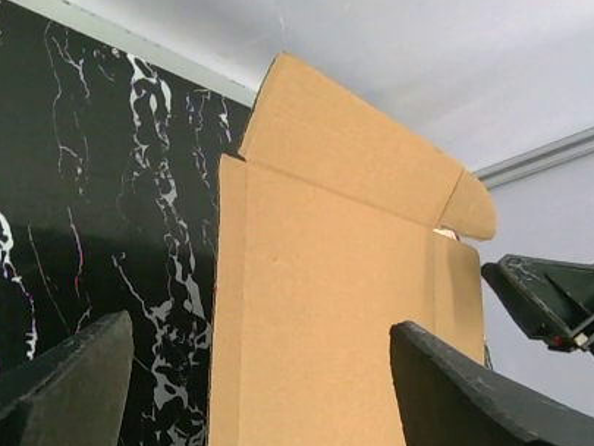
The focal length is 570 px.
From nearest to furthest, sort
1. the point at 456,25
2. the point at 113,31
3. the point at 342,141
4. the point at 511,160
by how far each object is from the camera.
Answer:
1. the point at 342,141
2. the point at 113,31
3. the point at 456,25
4. the point at 511,160

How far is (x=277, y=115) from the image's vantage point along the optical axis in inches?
12.25

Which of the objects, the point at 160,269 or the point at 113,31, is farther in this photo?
the point at 113,31

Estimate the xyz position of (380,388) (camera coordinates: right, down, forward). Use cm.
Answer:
(5.8, 11.5, 39.3)

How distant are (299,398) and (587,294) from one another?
0.928 feet

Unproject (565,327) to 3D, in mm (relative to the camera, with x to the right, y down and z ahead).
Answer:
(216, 85, 465)

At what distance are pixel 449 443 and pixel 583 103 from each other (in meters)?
0.754

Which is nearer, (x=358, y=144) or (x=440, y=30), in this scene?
(x=358, y=144)

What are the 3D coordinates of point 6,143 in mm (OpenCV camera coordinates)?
(-160, -44, 309)

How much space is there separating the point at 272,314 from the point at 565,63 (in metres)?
0.489

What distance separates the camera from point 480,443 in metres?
0.087

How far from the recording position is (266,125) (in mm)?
308

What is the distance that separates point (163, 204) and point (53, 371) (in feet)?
0.990

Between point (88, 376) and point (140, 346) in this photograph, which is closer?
point (88, 376)

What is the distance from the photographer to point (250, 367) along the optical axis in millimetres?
291

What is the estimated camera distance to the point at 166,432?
331 mm

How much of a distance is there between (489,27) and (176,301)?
374 mm

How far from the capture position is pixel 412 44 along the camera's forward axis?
0.536 m

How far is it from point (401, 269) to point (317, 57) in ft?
0.694

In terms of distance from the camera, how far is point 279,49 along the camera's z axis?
1.640ft

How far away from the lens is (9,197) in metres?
0.299

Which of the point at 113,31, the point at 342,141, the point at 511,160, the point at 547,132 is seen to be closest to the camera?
the point at 342,141

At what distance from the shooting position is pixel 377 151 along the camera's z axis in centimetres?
39.2
